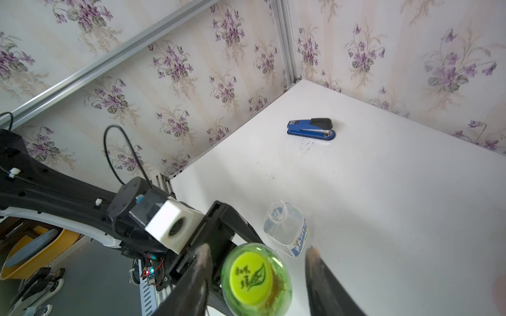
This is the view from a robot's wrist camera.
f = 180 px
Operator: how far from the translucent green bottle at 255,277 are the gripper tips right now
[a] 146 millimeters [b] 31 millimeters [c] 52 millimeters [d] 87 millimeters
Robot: b
